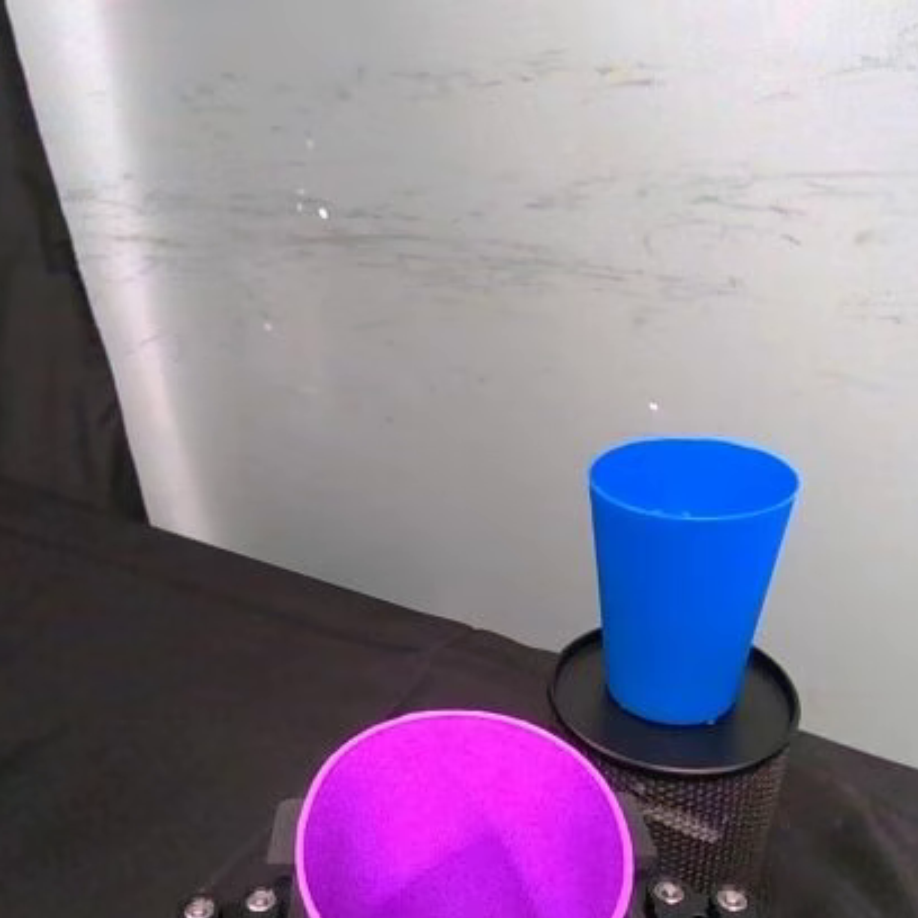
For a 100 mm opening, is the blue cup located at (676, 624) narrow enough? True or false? True
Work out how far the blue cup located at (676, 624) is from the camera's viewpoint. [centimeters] That's 26.9 cm.
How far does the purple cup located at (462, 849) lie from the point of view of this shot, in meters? 0.167 m.
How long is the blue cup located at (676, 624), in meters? About 0.094 m, I think.
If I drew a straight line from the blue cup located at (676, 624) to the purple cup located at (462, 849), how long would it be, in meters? Roughly 0.130 m in a straight line.
